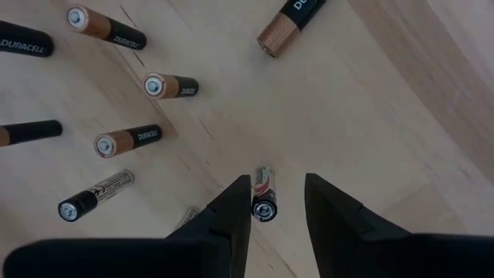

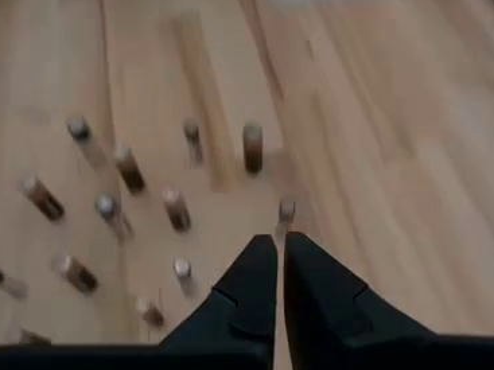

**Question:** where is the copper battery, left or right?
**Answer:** left

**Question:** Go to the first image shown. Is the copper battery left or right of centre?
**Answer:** left

